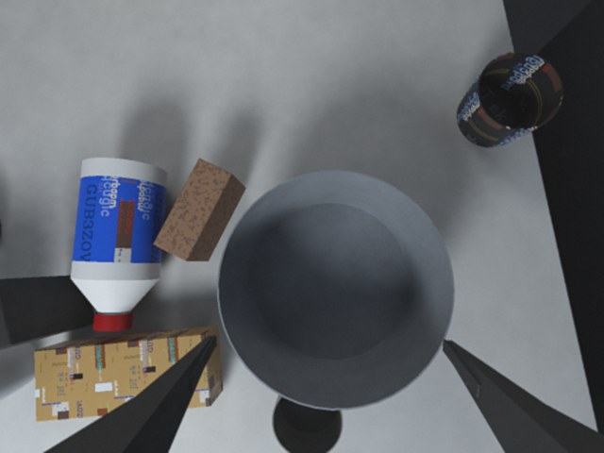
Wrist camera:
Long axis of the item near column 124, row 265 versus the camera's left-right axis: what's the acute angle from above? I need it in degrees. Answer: approximately 88 degrees
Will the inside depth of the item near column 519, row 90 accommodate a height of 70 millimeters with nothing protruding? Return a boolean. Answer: false
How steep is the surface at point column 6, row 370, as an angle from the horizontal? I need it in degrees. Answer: approximately 82 degrees
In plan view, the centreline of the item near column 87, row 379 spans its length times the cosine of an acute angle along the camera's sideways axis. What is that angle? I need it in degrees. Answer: approximately 6 degrees
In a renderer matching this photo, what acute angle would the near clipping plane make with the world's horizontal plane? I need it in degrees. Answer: approximately 7 degrees
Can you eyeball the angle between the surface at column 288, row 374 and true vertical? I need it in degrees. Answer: approximately 5 degrees
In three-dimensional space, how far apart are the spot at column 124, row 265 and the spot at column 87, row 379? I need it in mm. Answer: approximately 108 millimeters
